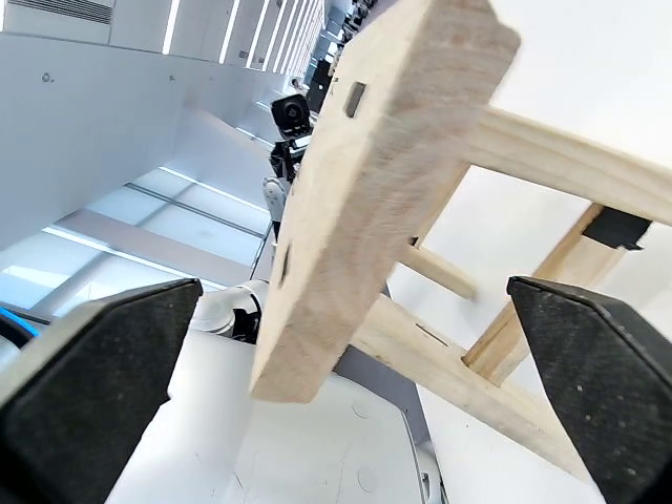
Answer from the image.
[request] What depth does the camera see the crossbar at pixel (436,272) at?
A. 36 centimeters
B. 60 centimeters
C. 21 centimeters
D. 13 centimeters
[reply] A
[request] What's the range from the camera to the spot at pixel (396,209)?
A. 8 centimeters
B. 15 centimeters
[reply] A
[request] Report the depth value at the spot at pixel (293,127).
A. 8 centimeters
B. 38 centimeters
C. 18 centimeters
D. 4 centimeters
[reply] B
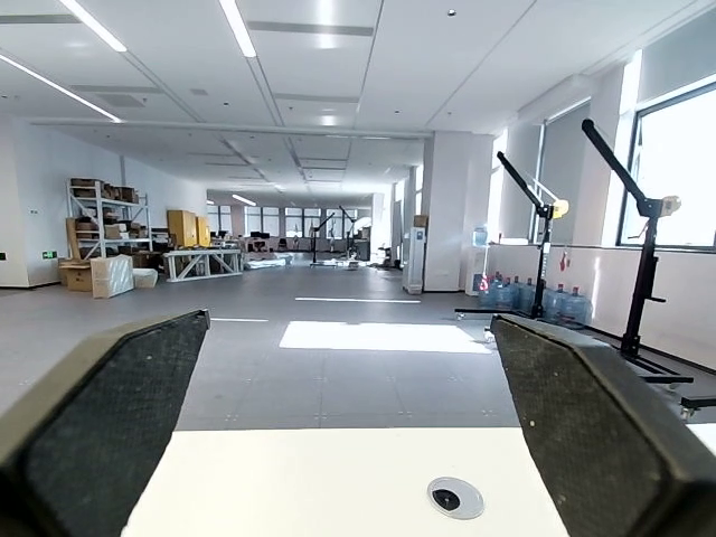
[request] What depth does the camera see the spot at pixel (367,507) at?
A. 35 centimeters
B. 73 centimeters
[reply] A
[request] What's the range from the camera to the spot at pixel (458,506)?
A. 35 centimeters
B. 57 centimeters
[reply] A
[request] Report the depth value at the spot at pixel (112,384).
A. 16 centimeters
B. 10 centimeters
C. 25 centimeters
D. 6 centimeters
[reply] D
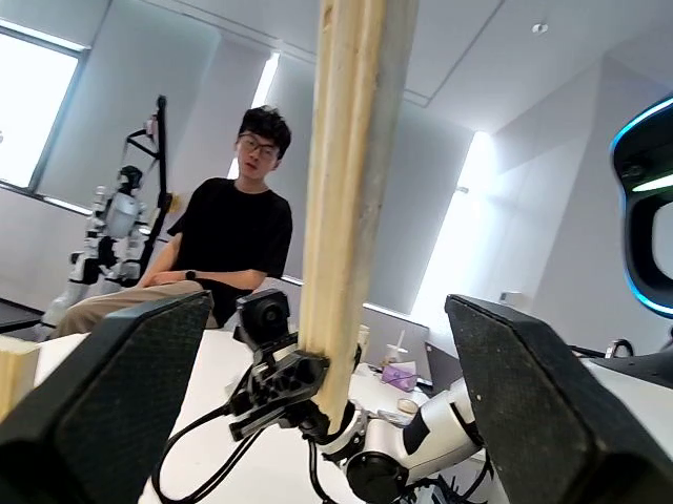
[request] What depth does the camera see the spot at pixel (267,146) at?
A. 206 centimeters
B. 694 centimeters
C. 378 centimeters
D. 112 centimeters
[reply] D
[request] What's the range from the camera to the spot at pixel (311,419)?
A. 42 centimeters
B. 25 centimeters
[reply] B
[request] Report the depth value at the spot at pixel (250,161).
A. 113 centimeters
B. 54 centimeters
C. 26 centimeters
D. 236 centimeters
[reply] A
